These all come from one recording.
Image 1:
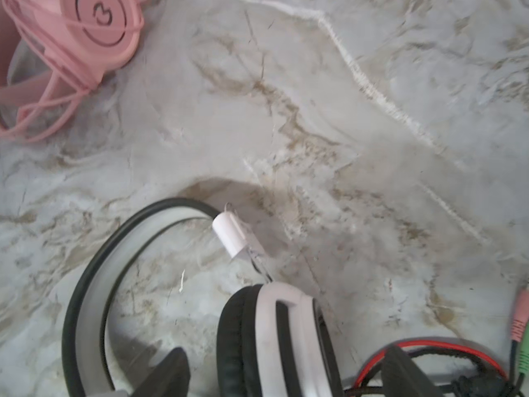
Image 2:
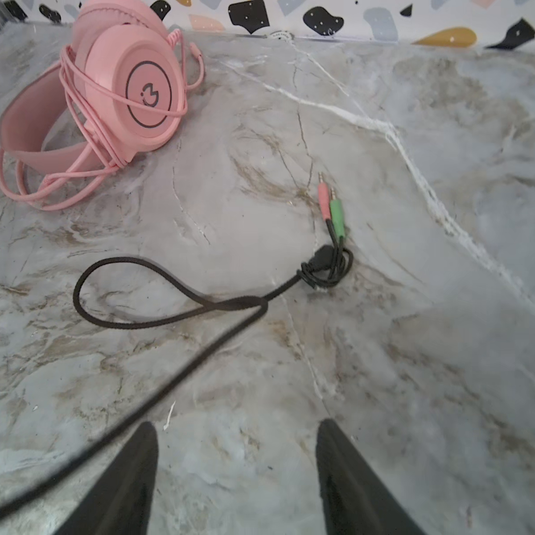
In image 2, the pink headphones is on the left.
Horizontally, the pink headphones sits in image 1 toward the left.
